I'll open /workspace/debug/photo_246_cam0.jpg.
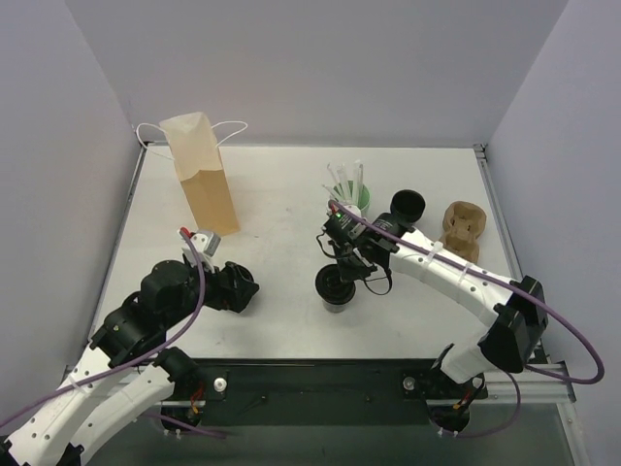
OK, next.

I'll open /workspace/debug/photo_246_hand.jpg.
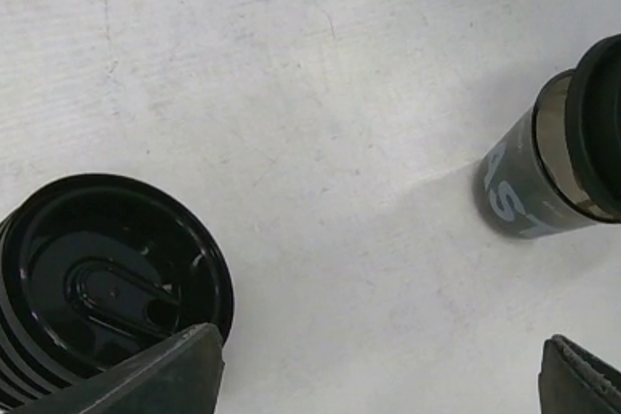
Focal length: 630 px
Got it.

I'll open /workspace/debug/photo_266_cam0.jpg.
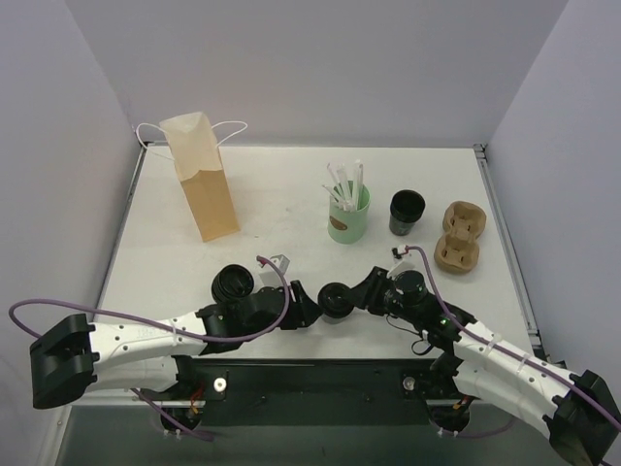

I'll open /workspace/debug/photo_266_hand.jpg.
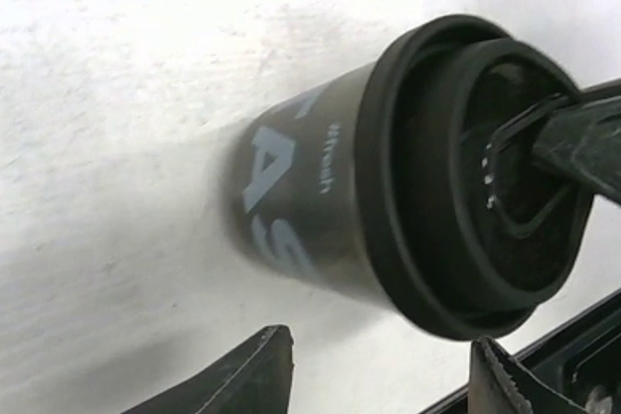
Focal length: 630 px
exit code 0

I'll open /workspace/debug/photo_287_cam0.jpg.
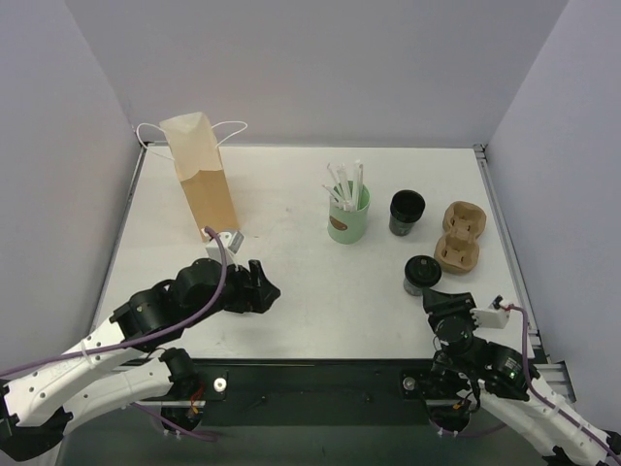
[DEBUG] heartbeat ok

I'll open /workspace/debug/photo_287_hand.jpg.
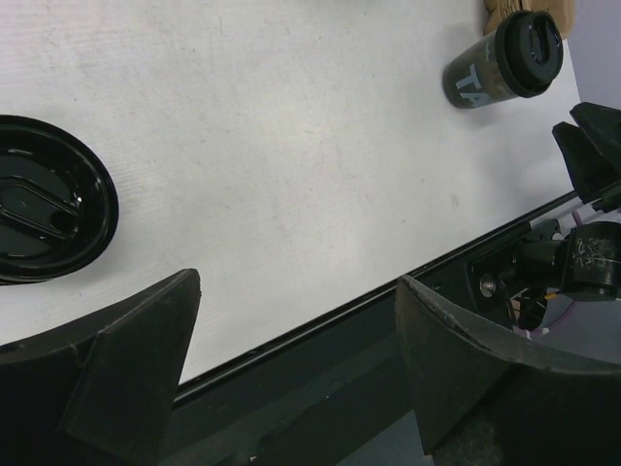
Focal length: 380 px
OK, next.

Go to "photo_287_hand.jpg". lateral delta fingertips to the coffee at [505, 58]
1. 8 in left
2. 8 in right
2.
